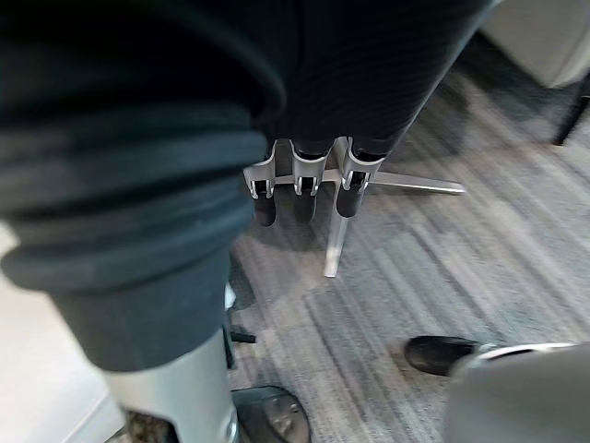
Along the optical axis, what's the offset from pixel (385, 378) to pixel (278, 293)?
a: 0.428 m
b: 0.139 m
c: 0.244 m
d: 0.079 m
b
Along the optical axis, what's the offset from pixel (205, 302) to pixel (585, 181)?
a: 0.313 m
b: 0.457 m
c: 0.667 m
b
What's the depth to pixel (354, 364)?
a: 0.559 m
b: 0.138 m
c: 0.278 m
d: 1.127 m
a
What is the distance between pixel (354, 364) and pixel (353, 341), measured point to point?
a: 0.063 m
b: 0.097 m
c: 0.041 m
c
